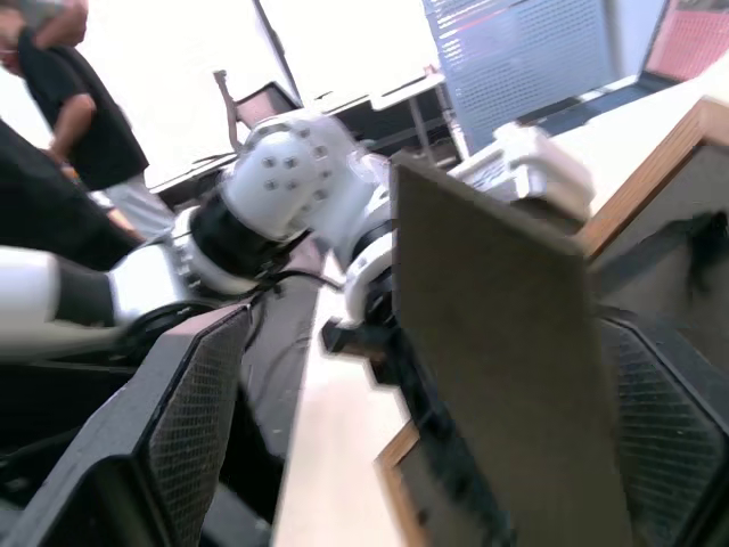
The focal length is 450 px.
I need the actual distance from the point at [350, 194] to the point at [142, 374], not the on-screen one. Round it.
7 inches
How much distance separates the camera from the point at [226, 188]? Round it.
10 inches
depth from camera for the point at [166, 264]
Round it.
11 inches
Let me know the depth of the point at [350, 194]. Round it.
9 inches
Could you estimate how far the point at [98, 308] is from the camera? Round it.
11 inches
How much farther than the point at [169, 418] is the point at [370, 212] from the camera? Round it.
7 inches
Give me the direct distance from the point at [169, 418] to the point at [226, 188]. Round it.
8 inches
